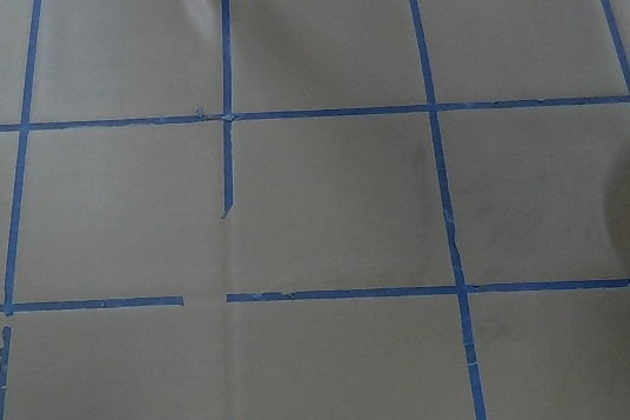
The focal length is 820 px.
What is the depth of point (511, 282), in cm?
87.3
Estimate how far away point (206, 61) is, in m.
1.022
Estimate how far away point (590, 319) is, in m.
0.852
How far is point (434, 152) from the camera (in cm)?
94.5
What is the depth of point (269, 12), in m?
1.046
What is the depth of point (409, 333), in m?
0.861
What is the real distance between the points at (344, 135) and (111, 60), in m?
0.312
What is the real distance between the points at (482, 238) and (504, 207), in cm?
4.6
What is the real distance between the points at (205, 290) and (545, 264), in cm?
36.6
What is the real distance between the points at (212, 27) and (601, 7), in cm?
48.5
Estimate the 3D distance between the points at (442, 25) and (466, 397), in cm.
48.6
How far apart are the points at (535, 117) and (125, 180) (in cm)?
48.2
